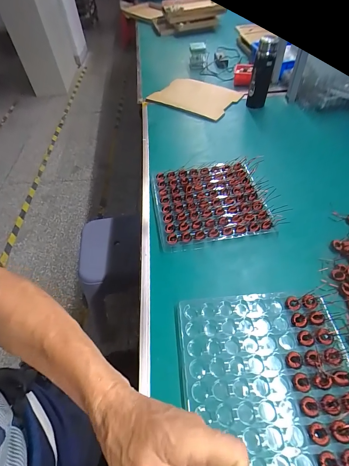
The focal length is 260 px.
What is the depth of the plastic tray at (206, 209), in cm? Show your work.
Endpoints: (155, 212), (263, 192)
Actual size ~ 30.4 cm
Apparent size = sqrt((263 - 155)**2 + (212 - 192)**2) = 110 px
Depth = focal length * actual size / apparent size = 260 * 30.4 / 110 = 71.9 cm
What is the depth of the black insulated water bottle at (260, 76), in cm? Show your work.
Endpoints: (270, 35), (253, 108)
Actual size ~ 31.2 cm
Apparent size = sqrt((270 - 253)**2 + (108 - 35)**2) = 75 px
Depth = focal length * actual size / apparent size = 260 * 31.2 / 75 = 108.2 cm
